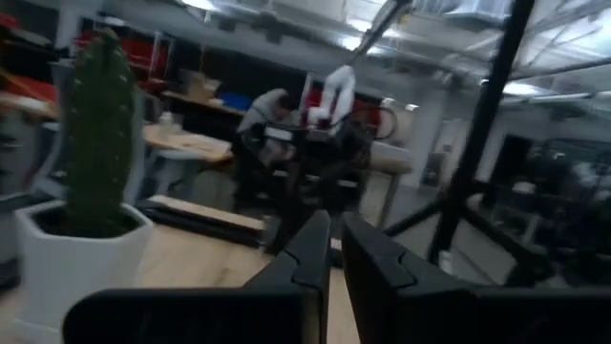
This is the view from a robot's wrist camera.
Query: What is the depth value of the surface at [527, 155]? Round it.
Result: 4.5m
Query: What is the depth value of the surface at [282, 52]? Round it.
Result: 4.5m
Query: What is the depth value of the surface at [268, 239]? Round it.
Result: 0.8m
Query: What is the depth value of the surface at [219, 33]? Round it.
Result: 4.4m
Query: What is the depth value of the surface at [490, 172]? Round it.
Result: 4.6m
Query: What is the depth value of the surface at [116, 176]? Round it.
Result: 0.4m
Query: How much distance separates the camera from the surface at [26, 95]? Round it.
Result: 2.2m
